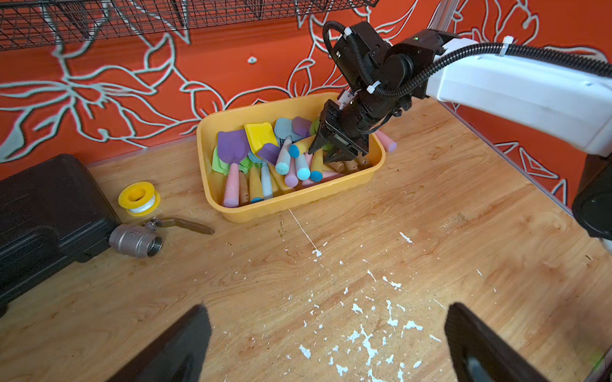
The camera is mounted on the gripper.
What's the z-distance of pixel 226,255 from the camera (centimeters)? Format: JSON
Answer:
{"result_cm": 44.5}
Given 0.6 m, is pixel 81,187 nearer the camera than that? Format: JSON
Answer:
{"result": true}
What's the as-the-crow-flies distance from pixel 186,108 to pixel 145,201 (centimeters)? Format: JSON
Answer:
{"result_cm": 22.0}
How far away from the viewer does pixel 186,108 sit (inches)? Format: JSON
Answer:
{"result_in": 22.5}
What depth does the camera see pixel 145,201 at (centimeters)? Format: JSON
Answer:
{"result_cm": 47.2}
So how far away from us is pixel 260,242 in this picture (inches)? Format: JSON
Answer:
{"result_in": 18.1}
